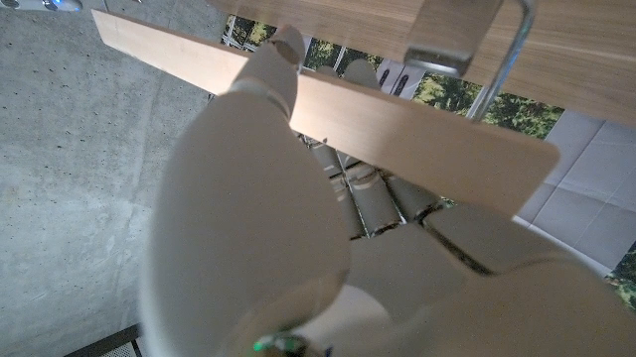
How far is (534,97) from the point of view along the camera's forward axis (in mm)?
368

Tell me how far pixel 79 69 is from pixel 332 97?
93.4 centimetres

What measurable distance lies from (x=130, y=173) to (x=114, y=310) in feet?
2.358

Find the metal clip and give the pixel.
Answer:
(444, 40)

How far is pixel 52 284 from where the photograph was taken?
0.855 m

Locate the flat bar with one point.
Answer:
(398, 125)

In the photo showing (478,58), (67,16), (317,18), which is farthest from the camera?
(67,16)

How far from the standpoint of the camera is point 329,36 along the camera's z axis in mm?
549

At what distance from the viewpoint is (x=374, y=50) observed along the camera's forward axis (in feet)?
1.621

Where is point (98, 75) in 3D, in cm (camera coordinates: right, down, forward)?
(-66.9, -31.2, 69.0)

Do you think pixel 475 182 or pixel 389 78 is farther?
pixel 389 78

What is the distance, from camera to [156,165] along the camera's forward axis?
937 millimetres

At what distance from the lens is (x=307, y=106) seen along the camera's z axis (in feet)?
0.376

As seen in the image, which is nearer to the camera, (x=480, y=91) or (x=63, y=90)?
(x=480, y=91)

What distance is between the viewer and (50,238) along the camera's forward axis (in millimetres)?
787

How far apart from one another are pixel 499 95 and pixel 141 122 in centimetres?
107.2

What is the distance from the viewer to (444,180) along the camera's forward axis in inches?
3.60

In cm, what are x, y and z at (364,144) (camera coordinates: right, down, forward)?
(2.4, -1.8, 10.5)

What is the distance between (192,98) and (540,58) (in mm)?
1033
